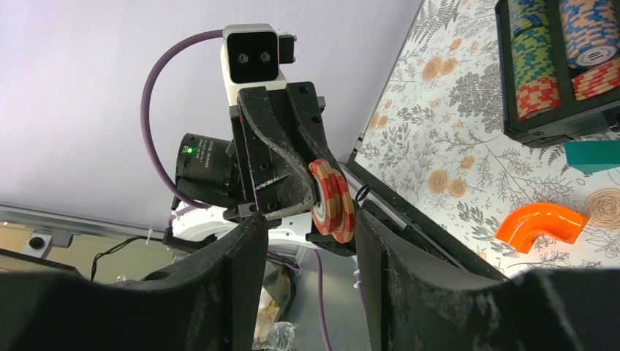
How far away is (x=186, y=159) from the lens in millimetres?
297

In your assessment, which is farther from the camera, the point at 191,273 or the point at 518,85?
the point at 518,85

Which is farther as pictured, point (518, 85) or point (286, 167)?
point (518, 85)

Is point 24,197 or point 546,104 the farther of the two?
point 24,197

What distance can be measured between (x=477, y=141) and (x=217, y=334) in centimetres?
46.1

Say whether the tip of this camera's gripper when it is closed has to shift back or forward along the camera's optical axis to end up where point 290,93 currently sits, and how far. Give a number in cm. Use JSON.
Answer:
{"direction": "forward", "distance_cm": 9.3}

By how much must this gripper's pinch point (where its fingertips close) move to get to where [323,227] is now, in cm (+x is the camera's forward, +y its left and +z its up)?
(2.0, -0.6, -0.7)

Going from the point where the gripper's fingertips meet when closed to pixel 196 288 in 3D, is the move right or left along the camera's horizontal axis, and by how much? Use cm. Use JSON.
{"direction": "left", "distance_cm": 2.2}

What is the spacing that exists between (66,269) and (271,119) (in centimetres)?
63.6

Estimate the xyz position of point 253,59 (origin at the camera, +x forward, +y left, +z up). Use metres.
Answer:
(0.257, 0.049, 0.097)

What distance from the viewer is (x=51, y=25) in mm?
545

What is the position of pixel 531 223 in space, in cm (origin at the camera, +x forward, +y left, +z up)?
(34.0, -23.7, -4.8)

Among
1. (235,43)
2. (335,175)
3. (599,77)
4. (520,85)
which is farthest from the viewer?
(520,85)

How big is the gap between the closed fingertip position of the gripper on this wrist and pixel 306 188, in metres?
0.03

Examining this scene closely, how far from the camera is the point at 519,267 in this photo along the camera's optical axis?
354 millimetres

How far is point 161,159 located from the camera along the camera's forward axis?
69.7 cm

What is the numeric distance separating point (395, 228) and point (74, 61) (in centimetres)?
65.5

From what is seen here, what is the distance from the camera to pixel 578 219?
1.001ft

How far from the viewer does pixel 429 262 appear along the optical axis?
0.280 feet

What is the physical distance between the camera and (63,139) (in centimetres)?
62.2

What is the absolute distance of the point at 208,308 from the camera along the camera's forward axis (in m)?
0.07

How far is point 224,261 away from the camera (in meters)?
0.09

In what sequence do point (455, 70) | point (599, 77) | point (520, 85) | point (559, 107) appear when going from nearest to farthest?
point (599, 77), point (559, 107), point (520, 85), point (455, 70)

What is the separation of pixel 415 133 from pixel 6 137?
2.509 feet

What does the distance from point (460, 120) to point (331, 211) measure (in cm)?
40.7

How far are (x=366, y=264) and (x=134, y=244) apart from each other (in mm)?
776

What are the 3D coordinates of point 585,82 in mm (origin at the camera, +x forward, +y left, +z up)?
(286, -249, 88)
